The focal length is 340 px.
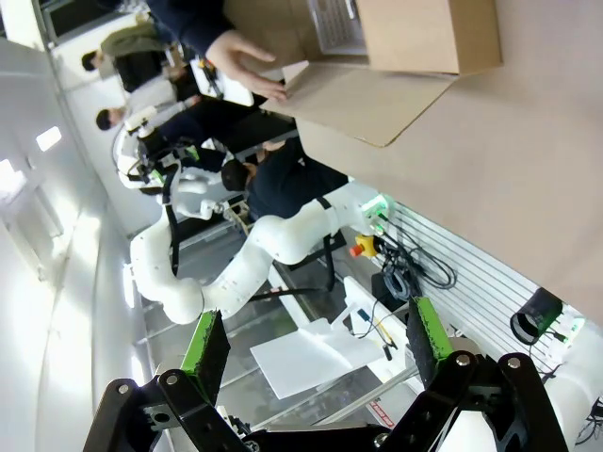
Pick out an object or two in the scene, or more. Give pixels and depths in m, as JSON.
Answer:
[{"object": "box", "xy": [424, 37], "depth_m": 0.330}]

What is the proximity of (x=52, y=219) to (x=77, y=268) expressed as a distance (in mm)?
588

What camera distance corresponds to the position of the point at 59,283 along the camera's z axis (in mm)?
2538

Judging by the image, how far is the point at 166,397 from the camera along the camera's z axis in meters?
0.091

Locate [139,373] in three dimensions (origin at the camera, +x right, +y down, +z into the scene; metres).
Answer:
(-1.911, 1.638, 3.495)

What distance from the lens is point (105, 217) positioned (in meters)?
5.075

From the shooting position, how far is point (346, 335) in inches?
50.14

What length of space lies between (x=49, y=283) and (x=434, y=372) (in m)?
3.129

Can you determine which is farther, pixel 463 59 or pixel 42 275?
pixel 42 275

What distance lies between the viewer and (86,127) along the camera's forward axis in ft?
16.154

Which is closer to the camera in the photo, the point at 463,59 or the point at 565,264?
the point at 463,59

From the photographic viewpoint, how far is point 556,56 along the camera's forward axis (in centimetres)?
27.7

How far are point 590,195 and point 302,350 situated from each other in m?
1.134

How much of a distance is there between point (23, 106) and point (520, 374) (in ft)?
15.132

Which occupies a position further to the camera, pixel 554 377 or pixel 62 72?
pixel 62 72

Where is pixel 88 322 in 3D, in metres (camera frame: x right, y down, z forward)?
(-2.050, 0.847, 2.765)

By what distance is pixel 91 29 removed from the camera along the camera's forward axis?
419.8 centimetres

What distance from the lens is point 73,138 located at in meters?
4.589
